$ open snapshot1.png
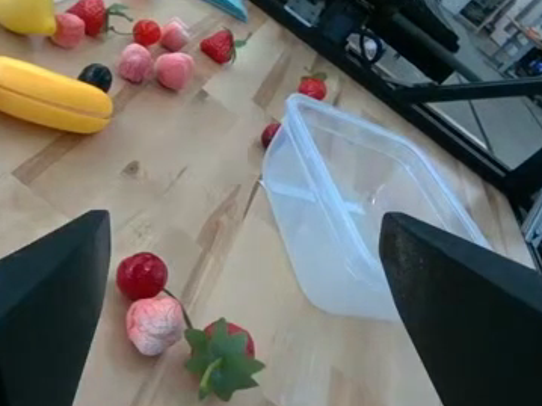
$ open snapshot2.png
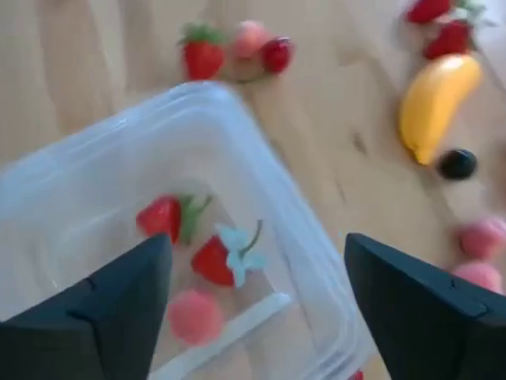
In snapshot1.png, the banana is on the left.
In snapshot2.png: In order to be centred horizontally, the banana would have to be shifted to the left.
